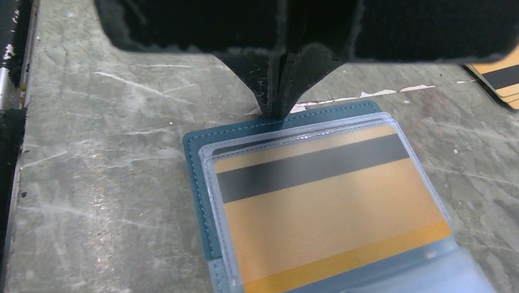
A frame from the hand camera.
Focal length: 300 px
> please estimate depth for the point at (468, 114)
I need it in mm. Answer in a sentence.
The camera sees the point at (468, 114) at a depth of 168mm.
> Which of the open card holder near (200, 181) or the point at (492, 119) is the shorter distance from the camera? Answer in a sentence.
Of the open card holder near (200, 181) and the point at (492, 119), the lower depth value goes to the open card holder near (200, 181).
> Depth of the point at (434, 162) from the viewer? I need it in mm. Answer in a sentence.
The point at (434, 162) lies at roughly 149mm from the camera.
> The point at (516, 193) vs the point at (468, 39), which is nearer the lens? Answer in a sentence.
Between the point at (516, 193) and the point at (468, 39), the one more in the foreground is the point at (468, 39).
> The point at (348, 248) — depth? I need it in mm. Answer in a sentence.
Looking through the camera, the point at (348, 248) is about 113mm away.
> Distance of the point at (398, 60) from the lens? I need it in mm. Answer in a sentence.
The distance between the camera and the point at (398, 60) comes out to 34mm.
